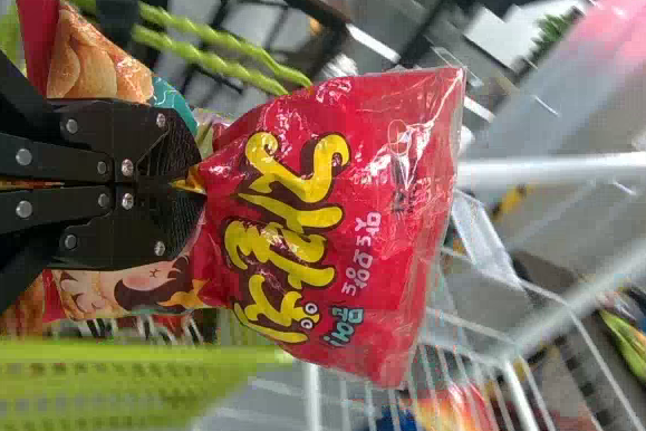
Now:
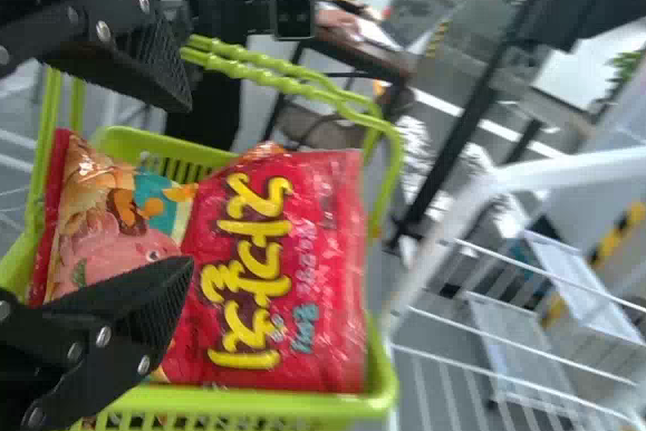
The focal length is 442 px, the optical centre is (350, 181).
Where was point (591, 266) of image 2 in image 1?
[493, 218]
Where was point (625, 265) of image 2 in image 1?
[521, 220]
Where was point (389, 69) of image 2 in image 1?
[329, 13]
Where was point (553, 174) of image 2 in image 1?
[472, 174]
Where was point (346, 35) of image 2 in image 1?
out of view
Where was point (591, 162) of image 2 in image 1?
[505, 167]
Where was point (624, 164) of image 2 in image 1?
[530, 171]
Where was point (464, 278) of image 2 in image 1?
hidden
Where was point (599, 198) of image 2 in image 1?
[509, 158]
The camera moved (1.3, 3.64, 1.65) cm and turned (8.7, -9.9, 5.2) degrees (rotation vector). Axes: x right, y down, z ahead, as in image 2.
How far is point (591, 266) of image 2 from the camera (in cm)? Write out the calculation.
Match in image 1: (493, 218)
Lens distortion: small
Corrected for the turn = (493, 218) rotated by (-8.7, 9.9, -5.2) degrees = (594, 274)
Shift in y = 274 - 266 = 8 px, too small to triangulate
Depth ≈ 189.2 cm
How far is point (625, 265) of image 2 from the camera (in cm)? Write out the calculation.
Match in image 1: (521, 220)
Lens distortion: small
Corrected for the turn = (521, 220) rotated by (-8.7, 9.9, -5.2) degrees = (628, 274)
Shift in y = 274 - 265 = 9 px, too small to triangulate
Depth ≈ 174.2 cm
